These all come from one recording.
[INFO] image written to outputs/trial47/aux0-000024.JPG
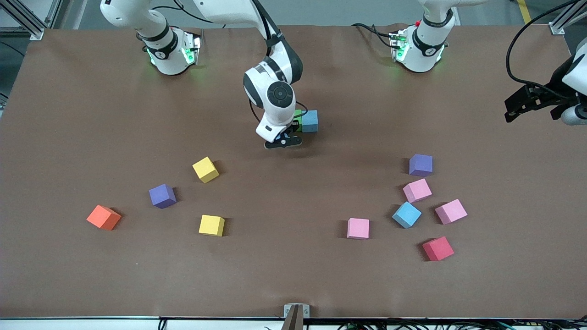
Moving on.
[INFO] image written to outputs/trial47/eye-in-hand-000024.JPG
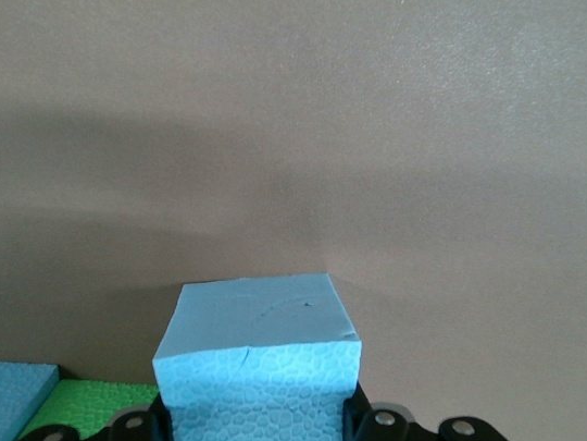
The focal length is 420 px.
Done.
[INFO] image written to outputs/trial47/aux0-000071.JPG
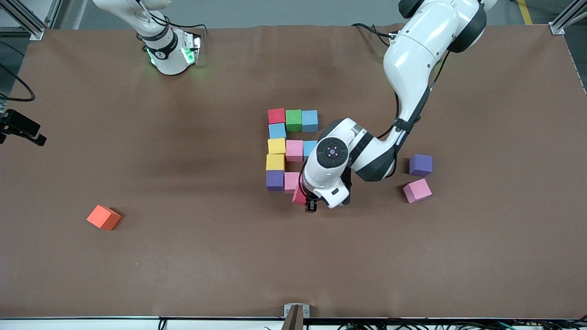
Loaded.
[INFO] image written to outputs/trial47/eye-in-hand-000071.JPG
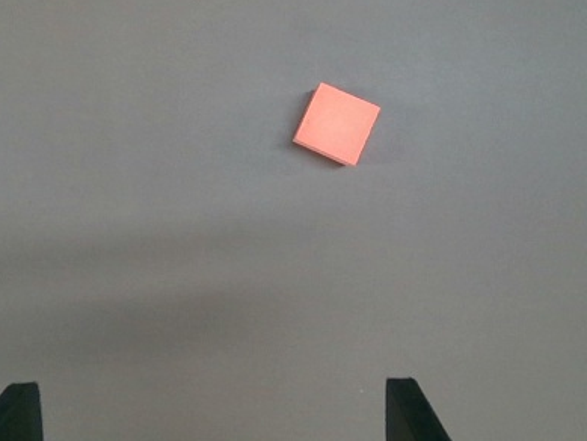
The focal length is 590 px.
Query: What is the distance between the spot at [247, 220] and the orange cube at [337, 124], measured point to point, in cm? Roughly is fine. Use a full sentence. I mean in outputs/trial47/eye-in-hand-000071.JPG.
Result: A straight line from the spot at [247, 220] to the orange cube at [337, 124] would be 14 centimetres long.
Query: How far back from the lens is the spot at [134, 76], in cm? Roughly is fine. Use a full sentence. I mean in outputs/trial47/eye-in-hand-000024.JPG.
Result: The range from the camera to the spot at [134, 76] is 15 centimetres.
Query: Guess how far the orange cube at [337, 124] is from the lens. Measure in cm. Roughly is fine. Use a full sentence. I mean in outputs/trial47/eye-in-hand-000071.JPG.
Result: The distance between the lens and the orange cube at [337, 124] is 55 centimetres.
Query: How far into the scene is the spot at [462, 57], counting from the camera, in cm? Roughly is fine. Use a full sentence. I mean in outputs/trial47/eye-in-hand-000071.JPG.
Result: The spot at [462, 57] is at a depth of 60 centimetres.
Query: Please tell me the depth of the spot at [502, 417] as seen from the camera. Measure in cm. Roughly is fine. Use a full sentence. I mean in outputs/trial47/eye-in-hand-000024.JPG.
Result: The camera sees the spot at [502, 417] at a depth of 20 centimetres.
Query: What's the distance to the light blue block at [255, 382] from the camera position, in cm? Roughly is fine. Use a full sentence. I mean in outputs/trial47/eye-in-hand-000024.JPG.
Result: Relative to the camera, the light blue block at [255, 382] sits at a depth of 12 centimetres.
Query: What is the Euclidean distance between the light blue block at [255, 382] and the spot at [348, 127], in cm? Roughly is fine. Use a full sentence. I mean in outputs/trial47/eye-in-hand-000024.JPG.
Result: The direct distance between the light blue block at [255, 382] and the spot at [348, 127] works out to 10 centimetres.
